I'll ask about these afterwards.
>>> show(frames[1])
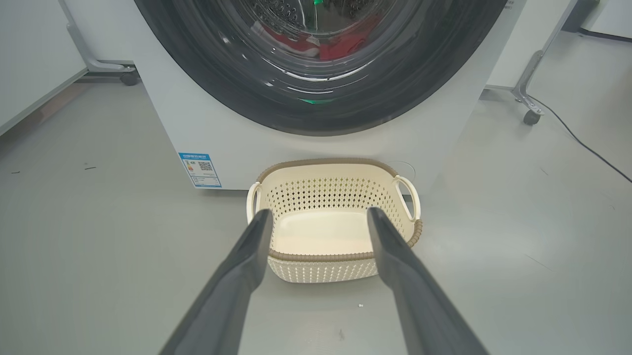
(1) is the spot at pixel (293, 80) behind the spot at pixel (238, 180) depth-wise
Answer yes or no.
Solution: No
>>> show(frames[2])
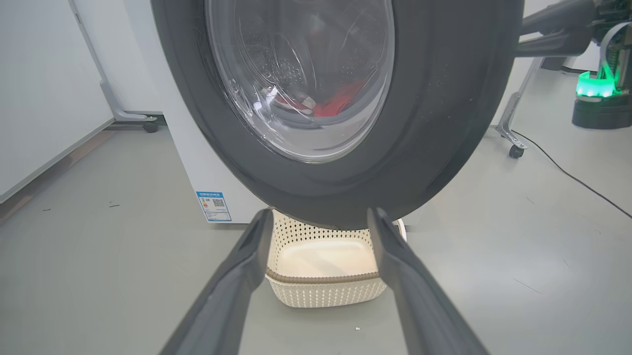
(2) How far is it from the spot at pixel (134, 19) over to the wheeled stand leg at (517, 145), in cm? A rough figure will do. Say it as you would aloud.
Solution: One hundred twenty-one centimetres
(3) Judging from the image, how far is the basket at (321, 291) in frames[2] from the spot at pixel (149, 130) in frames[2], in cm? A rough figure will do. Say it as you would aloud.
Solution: One hundred three centimetres
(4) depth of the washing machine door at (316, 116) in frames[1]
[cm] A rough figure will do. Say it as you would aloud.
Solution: Thirty-eight centimetres
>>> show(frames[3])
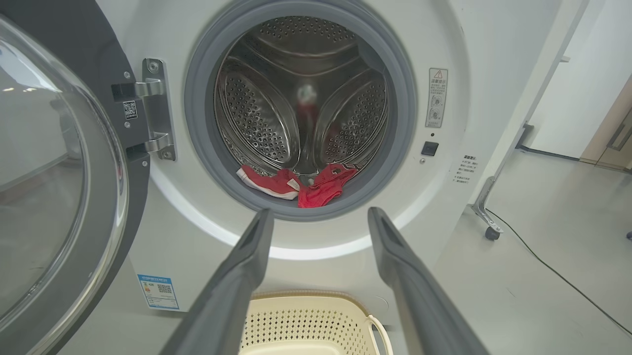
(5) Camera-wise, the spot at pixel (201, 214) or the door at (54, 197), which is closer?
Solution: The door at (54, 197)
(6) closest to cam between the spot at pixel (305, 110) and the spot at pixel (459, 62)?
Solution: The spot at pixel (459, 62)
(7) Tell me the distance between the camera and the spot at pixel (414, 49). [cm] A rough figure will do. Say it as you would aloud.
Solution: Twenty-nine centimetres
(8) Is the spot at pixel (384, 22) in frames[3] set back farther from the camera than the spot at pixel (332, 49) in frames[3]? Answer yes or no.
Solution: No
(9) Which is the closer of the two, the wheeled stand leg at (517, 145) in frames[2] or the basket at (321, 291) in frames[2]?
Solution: The basket
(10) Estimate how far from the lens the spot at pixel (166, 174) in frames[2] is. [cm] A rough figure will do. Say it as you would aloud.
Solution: Seventy-nine centimetres
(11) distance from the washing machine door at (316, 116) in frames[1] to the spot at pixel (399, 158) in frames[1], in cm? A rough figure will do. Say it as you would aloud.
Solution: Twenty centimetres
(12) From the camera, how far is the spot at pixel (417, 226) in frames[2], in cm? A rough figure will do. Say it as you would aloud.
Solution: Sixty-five centimetres
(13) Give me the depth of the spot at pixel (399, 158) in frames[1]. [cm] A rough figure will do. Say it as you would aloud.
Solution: Forty-eight centimetres
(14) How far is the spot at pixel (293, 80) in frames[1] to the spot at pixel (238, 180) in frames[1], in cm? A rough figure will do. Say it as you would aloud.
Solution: Twenty-six centimetres
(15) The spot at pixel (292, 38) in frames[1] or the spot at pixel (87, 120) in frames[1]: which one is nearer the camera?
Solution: The spot at pixel (292, 38) in frames[1]
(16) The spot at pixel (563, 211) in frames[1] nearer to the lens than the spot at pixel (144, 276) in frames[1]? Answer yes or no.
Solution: No
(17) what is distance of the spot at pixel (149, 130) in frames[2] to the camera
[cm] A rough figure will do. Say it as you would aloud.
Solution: One hundred one centimetres
